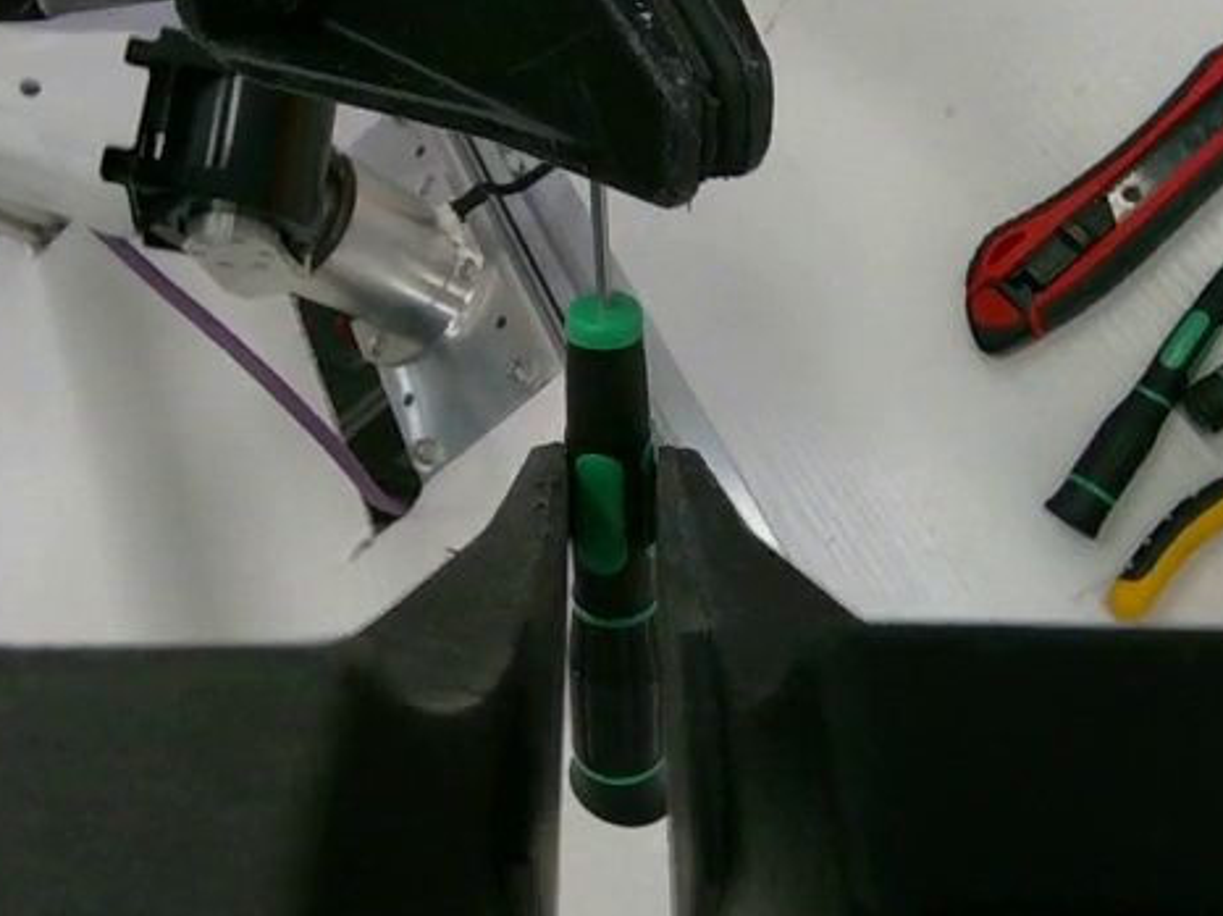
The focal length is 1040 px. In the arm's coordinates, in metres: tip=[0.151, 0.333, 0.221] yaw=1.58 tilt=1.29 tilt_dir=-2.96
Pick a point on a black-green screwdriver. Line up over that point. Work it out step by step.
Black-green screwdriver: at (607, 413)
Spot straight below the gripper: (610, 476)
Offset right in the picture ≈ 0.007 m
Offset up in the picture ≈ 0.005 m
Picture right, in the arm's axes = (cos(yaw), sin(yaw)) = (cos(1.58), sin(1.58)) = (-0.009, 1.000)
Picture up, in the arm's axes = (-sin(yaw), cos(yaw)) = (-1.000, -0.009)
Move = offset right × picture right + offset up × picture up = 0.007 × (-0.009, 1.000) + 0.005 × (-1.000, -0.009) = (-0.005, 0.007) m
Target = tip + move = (0.151, 0.333) + (-0.005, 0.007) = (0.146, 0.340) m
Length of the move = √((-0.005)² + 0.007²) = 0.009 m
Lined up already (within 0.02 m)? 0.009 < 0.02, so yes
